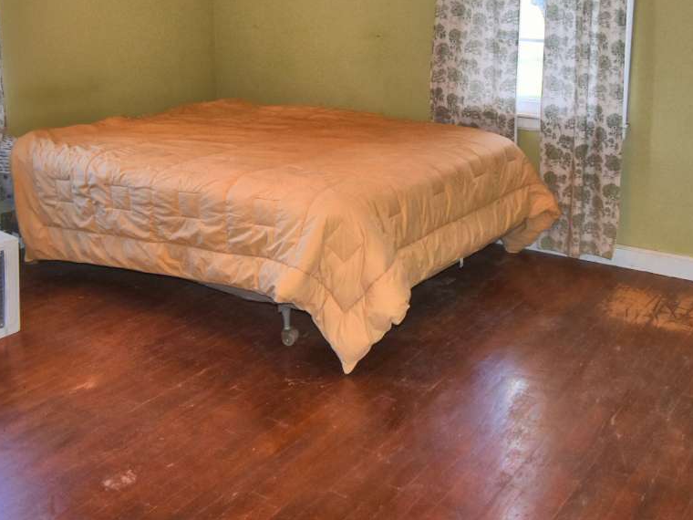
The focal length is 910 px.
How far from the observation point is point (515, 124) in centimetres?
461

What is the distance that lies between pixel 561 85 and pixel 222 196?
6.00ft

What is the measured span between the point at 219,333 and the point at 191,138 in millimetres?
986

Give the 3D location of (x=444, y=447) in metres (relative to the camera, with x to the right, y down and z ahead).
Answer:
(0.31, 0.58, 2.95)

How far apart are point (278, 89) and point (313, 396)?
2.67 metres

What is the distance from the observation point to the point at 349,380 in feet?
11.1

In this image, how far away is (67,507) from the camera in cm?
265

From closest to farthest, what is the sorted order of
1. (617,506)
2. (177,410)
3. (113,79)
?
(617,506), (177,410), (113,79)

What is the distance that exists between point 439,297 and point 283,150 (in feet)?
3.20

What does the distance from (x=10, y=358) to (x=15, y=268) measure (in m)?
0.35

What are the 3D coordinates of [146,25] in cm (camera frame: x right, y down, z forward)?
(-115, -136, 516)

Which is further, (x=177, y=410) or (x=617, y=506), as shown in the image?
(x=177, y=410)

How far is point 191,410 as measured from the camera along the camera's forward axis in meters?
3.19

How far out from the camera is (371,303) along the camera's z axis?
3.45 m

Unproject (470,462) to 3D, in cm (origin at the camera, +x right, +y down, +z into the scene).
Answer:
(38, 61, 286)

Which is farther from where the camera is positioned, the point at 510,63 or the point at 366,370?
the point at 510,63

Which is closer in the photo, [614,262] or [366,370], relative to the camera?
[366,370]

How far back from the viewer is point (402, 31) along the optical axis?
4889mm

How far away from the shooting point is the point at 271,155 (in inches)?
152

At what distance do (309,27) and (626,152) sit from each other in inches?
77.8

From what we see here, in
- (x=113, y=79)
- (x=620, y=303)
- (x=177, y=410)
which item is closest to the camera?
(x=177, y=410)

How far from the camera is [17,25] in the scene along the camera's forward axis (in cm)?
451

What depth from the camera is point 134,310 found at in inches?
160
